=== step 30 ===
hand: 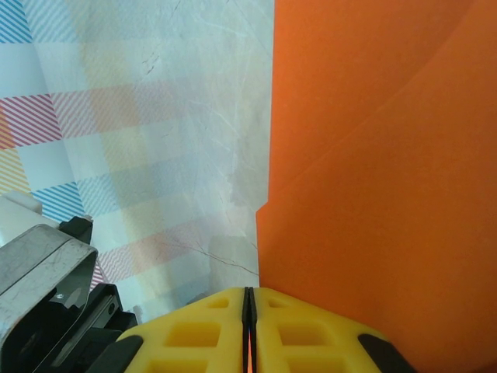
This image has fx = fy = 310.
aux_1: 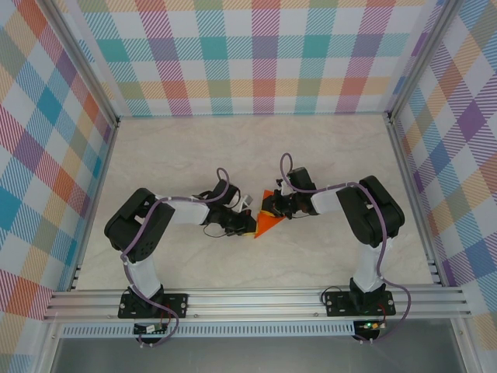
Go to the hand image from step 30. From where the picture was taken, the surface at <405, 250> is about 5.2 centimeters away.
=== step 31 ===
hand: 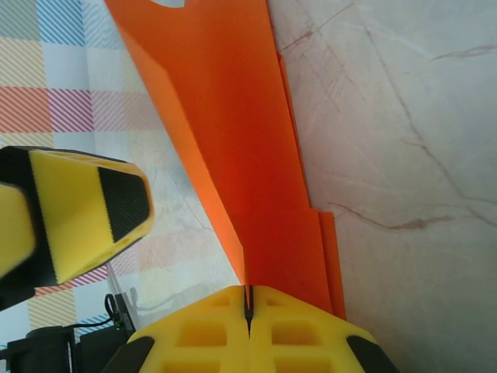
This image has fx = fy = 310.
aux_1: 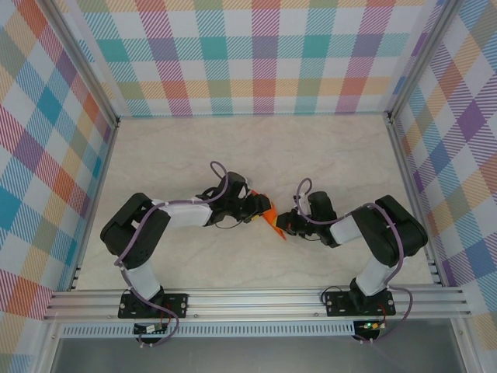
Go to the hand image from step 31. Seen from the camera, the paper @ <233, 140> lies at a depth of 9.0 centimeters.
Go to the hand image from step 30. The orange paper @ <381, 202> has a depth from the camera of 5.4 centimeters.
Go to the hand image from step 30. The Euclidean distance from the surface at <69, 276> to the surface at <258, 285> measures 6.2 centimeters.
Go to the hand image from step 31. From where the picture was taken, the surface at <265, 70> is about 8.9 centimeters away.
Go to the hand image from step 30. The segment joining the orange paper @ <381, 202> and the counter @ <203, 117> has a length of 6.6 centimeters.
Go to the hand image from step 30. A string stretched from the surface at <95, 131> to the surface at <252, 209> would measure 22.7 centimeters.
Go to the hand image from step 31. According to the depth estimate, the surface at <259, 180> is 8.9 centimeters from the camera.
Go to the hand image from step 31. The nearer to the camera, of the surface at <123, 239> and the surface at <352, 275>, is the surface at <352, 275>.
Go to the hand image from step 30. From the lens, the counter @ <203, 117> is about 10.1 centimeters away.
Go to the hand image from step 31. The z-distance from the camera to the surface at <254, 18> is 8.9 centimeters.
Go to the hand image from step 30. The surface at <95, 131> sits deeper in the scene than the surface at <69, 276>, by 16.7 centimeters.
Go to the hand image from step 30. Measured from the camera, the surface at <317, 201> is 6.5 centimeters away.
